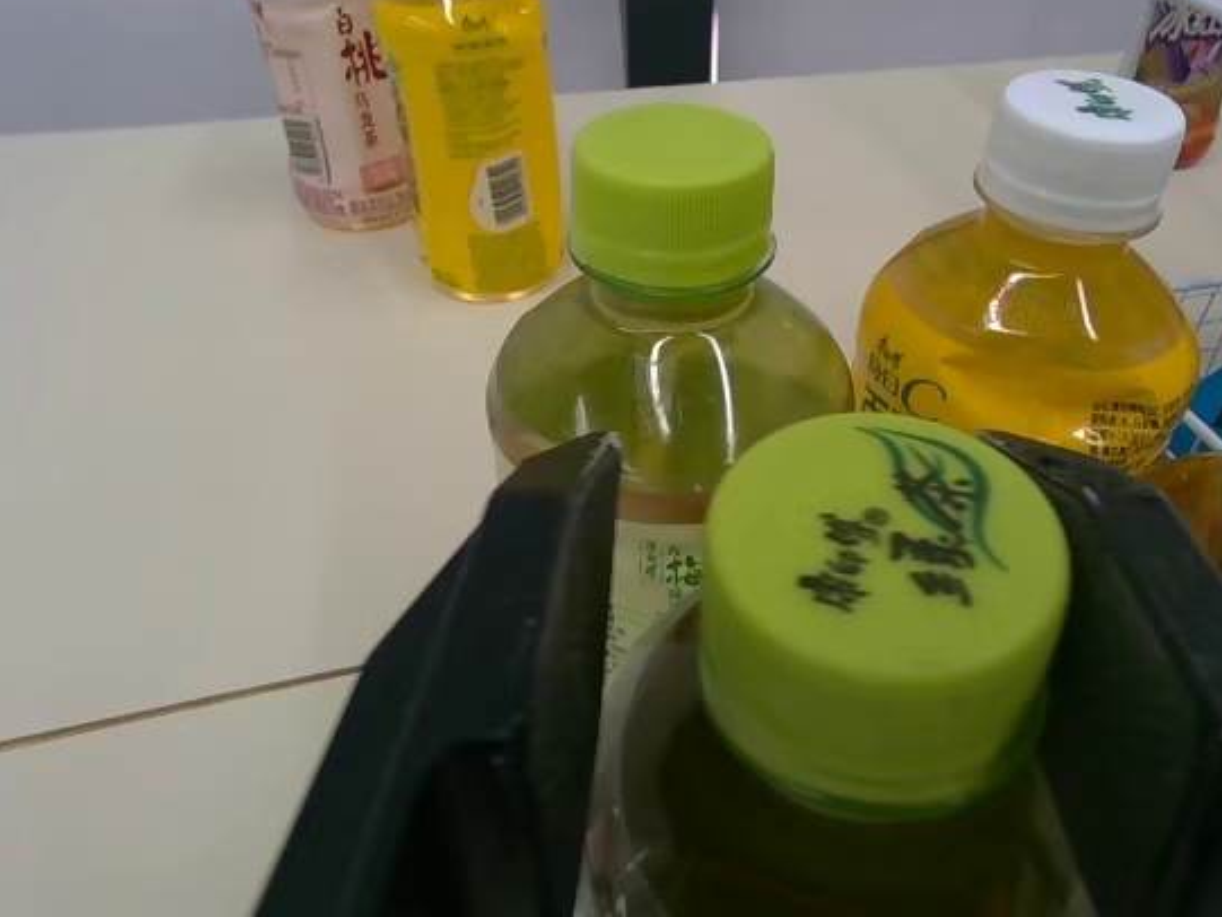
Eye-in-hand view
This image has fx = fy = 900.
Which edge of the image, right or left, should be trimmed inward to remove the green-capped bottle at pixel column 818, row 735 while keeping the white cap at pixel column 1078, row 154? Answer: left
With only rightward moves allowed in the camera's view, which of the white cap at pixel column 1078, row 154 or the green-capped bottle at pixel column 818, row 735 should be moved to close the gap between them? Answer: the green-capped bottle
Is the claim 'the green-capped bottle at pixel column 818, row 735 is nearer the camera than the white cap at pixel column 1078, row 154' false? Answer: no
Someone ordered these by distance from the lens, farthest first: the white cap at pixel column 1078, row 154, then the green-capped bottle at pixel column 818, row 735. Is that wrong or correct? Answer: correct
